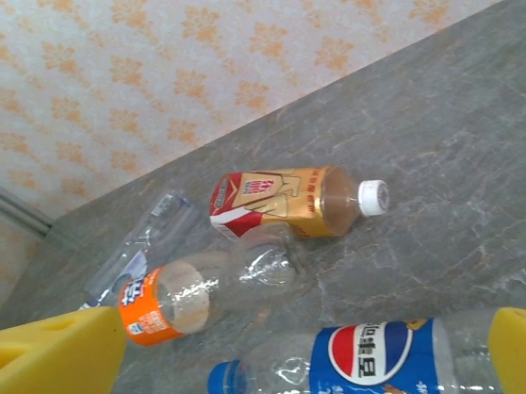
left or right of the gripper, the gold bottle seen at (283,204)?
left

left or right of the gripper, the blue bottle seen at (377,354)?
right

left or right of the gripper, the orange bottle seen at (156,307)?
left

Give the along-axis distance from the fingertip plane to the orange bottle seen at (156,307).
17.3 centimeters

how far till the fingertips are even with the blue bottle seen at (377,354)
7.8 centimeters

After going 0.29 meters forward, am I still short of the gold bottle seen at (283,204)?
nope

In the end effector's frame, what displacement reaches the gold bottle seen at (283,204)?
left: 2.0 centimeters, down: 8.7 centimeters, forward: 22.3 centimeters

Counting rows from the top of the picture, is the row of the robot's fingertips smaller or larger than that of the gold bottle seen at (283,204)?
larger

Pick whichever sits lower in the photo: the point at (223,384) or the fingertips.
the point at (223,384)

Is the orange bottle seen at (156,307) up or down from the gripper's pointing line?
down

